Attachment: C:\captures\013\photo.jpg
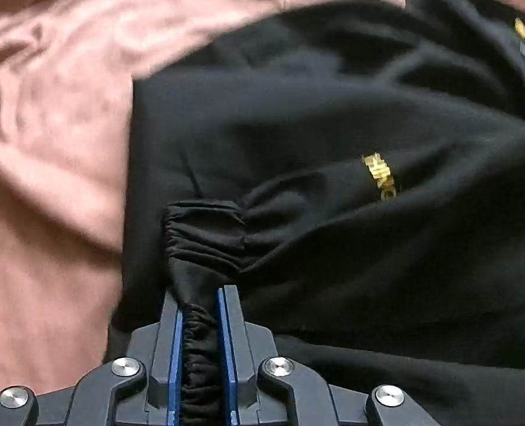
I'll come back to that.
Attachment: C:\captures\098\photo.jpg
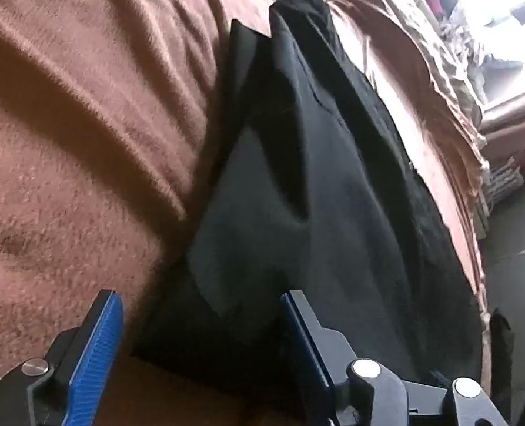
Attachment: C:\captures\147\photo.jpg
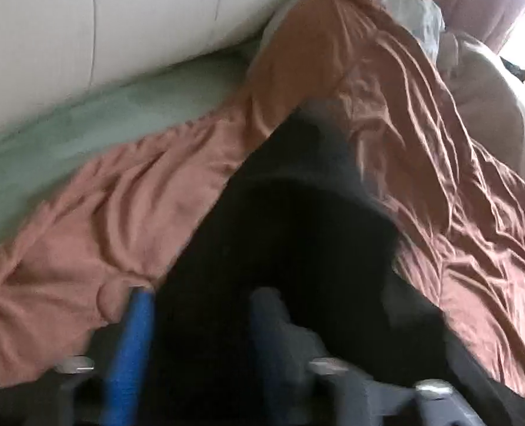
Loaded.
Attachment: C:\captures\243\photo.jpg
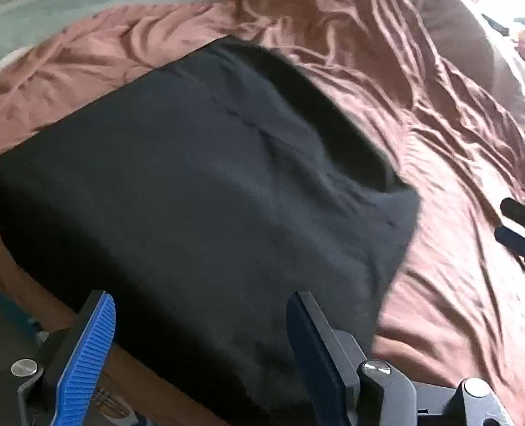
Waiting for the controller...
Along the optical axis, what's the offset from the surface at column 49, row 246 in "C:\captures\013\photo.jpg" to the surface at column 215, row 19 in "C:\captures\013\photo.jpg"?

About 4 in.

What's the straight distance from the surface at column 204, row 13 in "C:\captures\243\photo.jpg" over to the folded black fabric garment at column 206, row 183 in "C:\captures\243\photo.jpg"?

About 16 in.

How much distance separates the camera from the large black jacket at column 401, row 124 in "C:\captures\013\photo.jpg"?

About 6 in.

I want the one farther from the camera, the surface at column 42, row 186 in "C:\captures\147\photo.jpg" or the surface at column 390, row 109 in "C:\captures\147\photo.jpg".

The surface at column 390, row 109 in "C:\captures\147\photo.jpg".

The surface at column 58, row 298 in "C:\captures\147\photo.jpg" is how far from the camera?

About 10 in.

